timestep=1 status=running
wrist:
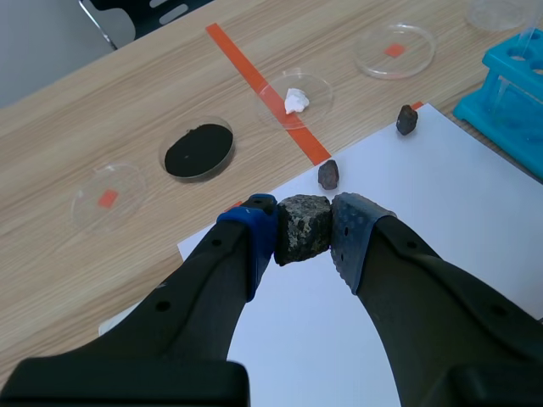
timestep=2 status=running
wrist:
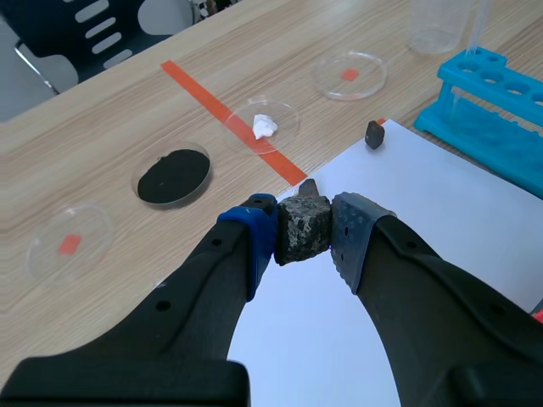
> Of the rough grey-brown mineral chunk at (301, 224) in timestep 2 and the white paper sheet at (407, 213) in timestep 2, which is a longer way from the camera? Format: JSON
{"answer": "white paper sheet"}
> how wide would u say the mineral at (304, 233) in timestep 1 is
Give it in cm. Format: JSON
{"answer_cm": 2.3}
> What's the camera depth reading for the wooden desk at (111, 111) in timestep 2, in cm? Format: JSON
{"answer_cm": 45.9}
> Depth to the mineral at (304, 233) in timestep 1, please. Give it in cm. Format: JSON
{"answer_cm": 14.0}
